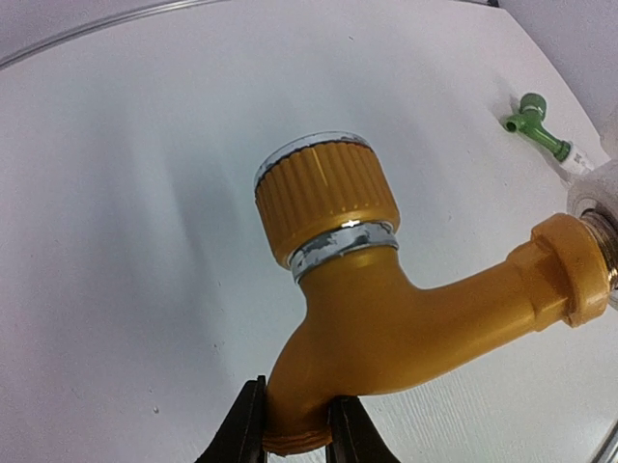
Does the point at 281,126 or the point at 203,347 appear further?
the point at 281,126

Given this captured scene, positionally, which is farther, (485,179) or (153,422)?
(485,179)

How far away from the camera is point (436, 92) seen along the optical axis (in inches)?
12.99

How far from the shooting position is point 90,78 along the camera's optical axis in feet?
0.81

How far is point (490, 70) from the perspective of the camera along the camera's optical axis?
0.38 metres

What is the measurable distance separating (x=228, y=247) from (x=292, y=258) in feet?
0.50

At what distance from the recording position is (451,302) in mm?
69

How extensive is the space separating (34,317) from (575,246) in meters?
0.29

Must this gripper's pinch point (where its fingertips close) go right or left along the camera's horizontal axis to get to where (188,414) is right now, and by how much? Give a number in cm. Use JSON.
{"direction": "left", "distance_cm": 7.4}

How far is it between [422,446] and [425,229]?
18.0cm

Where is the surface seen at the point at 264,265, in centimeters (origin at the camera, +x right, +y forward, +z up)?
(-2.6, 22.8, -2.8)

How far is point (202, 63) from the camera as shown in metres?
0.28

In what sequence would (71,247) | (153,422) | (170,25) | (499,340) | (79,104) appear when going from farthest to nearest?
1. (170,25)
2. (79,104)
3. (71,247)
4. (153,422)
5. (499,340)

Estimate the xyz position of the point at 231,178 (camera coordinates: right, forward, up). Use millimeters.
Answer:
(-53, 244, 35)

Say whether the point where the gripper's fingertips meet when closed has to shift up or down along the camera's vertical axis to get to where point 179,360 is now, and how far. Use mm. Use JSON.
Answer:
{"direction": "down", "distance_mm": 37}

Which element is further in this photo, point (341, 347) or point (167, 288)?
point (167, 288)

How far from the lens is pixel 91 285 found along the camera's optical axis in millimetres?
196

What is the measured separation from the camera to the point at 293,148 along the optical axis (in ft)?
0.27

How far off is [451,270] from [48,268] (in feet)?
1.05

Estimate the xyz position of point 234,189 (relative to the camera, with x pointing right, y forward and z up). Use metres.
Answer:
(-0.050, 0.242, 0.027)

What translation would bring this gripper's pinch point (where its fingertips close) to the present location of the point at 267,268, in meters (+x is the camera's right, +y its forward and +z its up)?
(-0.023, 0.134, 0.022)

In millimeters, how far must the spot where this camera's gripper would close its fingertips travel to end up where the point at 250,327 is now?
124

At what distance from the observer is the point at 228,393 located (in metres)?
0.19

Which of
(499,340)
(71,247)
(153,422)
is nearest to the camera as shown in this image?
(499,340)

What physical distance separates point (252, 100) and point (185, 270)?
0.16 meters

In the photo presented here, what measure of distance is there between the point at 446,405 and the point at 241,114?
11.60 inches

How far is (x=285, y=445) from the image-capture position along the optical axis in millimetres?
65
